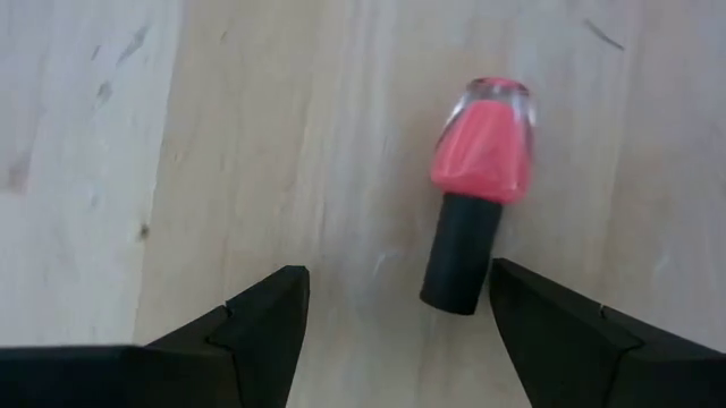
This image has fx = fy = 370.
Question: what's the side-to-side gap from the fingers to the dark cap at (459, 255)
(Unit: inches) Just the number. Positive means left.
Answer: -0.6

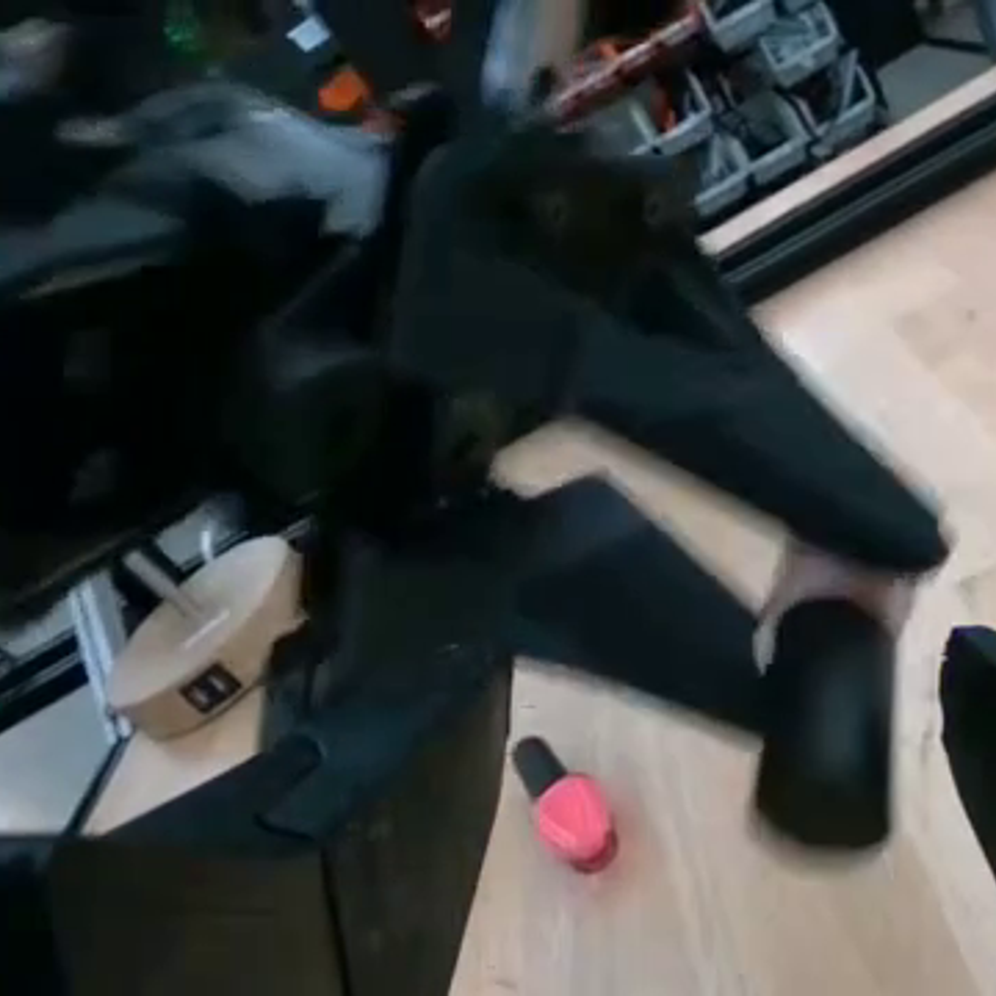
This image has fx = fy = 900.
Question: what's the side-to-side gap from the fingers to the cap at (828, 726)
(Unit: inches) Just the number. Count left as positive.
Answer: -0.4

